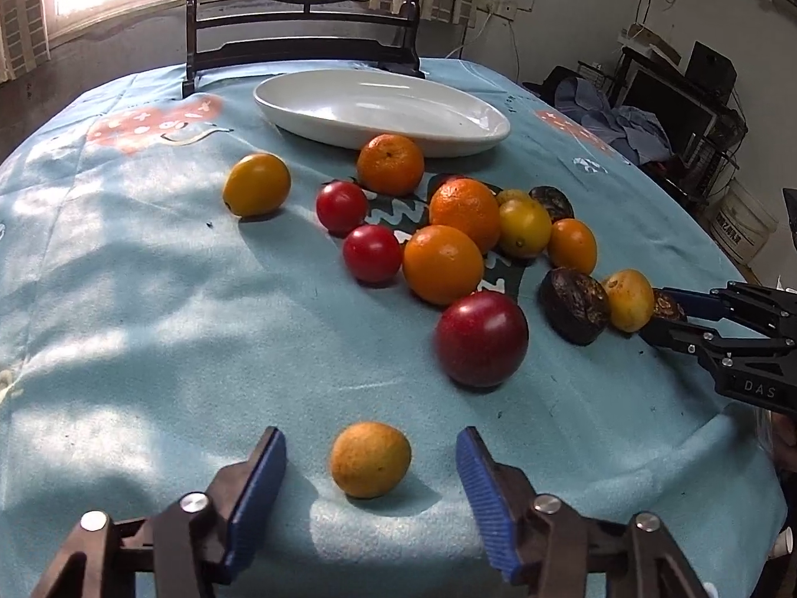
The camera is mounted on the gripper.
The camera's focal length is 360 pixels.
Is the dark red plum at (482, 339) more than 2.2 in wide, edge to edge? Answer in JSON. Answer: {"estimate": false}
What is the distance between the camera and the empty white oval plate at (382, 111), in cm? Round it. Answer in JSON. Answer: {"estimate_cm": 34}
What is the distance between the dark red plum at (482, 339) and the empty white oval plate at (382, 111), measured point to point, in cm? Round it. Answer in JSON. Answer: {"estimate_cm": 33}
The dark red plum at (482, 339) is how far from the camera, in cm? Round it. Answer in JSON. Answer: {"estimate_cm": 13}
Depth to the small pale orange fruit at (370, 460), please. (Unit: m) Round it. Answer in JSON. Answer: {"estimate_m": 0.11}
